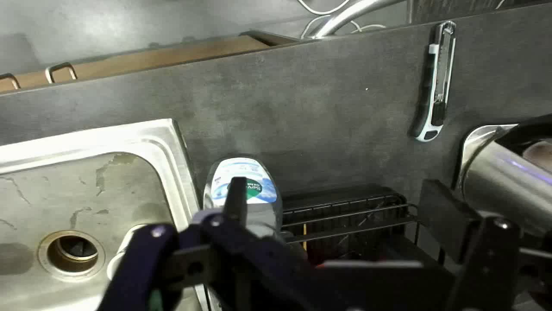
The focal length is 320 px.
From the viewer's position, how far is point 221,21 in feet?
3.732

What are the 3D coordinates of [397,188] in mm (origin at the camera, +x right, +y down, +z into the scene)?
(194, 53, 507)

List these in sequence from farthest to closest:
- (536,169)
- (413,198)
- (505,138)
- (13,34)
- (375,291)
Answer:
1. (13,34)
2. (413,198)
3. (505,138)
4. (536,169)
5. (375,291)

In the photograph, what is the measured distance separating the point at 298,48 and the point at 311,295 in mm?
364

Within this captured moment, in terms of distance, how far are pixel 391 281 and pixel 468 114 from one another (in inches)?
18.73

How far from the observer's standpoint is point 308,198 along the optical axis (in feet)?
1.584

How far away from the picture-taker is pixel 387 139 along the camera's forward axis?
18.45 inches

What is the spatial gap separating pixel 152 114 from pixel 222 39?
854 millimetres

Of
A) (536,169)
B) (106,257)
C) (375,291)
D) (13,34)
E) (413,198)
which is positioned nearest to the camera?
(375,291)

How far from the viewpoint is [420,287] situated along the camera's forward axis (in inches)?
3.40

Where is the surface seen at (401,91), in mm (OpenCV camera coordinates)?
(175, -90, 443)

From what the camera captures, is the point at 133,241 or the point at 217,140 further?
the point at 217,140

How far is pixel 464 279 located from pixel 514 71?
511 millimetres

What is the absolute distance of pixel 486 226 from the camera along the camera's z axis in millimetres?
113

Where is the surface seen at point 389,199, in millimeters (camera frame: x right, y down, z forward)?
(162, 64, 454)

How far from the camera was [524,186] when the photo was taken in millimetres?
412

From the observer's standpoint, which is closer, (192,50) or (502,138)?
(502,138)

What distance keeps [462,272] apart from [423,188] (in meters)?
0.080

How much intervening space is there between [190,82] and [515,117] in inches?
19.30

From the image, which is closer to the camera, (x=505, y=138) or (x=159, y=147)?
(x=159, y=147)

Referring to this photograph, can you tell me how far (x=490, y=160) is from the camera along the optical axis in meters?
0.461

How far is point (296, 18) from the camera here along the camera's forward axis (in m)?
1.171

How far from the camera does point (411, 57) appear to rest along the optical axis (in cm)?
42.6
